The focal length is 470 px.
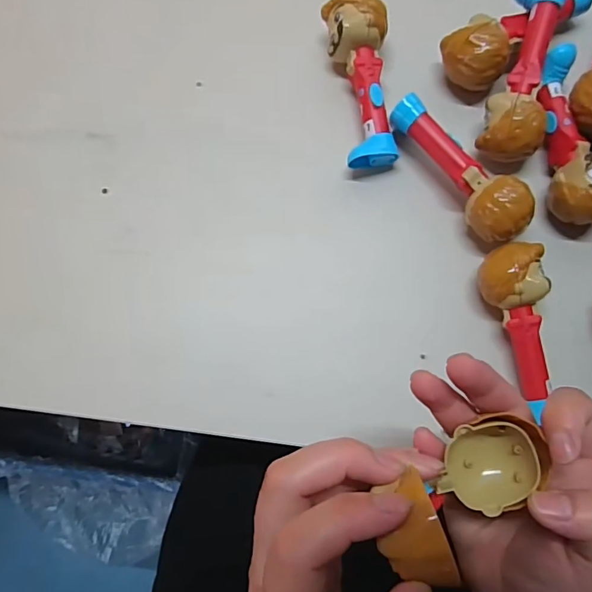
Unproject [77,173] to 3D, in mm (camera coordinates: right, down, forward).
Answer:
(-162, -88, 380)

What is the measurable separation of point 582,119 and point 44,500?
2.961 feet

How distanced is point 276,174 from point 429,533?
0.295 metres

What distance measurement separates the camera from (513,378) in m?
0.327

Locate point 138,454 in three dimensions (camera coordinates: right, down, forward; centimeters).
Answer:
(-24.1, 25.1, 72.7)

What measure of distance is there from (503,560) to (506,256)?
18.5cm

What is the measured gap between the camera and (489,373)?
0.197 metres

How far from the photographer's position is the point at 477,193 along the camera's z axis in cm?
32.9

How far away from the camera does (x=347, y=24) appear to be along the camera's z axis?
354 millimetres

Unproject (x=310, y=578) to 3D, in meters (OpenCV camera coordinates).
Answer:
(0.005, 0.093, 0.145)

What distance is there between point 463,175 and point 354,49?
0.407 ft

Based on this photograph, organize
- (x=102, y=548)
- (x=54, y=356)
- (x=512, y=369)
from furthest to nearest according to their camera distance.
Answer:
(x=102, y=548)
(x=54, y=356)
(x=512, y=369)

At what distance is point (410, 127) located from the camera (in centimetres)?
34.4

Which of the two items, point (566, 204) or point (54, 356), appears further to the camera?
point (54, 356)

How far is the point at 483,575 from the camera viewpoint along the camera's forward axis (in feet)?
0.744

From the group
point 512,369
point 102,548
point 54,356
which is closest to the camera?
point 512,369

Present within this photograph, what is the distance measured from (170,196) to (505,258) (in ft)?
0.811

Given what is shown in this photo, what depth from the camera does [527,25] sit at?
35.3 centimetres

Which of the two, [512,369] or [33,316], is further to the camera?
[33,316]

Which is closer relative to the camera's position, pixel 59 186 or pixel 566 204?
pixel 566 204

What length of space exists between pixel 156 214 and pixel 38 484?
646 mm

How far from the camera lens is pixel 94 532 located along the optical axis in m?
0.743

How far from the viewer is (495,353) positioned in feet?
1.097
